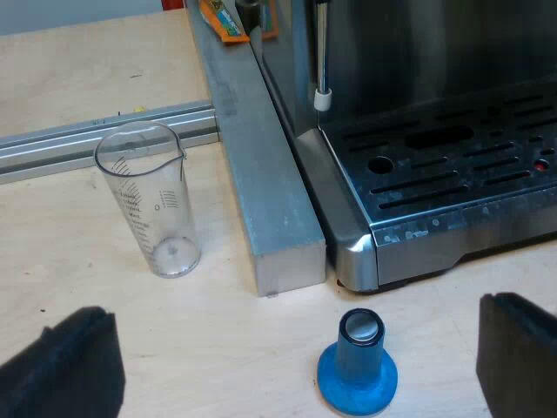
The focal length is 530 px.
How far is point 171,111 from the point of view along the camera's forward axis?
488mm

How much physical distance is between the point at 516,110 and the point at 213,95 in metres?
0.255

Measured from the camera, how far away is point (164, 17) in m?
0.666

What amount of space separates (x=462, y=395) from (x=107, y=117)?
37.5 centimetres

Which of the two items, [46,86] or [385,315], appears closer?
[385,315]

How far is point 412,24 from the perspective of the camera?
38.9 cm

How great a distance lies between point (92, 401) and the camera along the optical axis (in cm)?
10.4

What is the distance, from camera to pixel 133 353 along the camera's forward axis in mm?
363

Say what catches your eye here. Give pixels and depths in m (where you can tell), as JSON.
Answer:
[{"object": "thick aluminium bar", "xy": [257, 175], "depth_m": 0.400}, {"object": "clear measuring glass", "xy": [157, 200]}, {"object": "thinner rail", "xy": [87, 139], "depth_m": 0.475}, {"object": "orange packet", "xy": [222, 22], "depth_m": 0.528}, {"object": "blue tamper", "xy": [357, 366], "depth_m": 0.300}]

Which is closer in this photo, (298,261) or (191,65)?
(298,261)

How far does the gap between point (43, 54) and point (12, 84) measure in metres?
0.062

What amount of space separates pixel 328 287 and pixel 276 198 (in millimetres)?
76

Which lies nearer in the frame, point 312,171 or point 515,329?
point 515,329

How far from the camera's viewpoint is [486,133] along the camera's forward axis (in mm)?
413

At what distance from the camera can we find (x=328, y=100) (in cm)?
39.9

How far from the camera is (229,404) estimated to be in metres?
0.336

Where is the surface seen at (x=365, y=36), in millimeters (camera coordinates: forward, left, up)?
(383, -57, 134)

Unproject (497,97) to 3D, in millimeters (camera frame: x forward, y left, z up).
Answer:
(441, -176, 104)
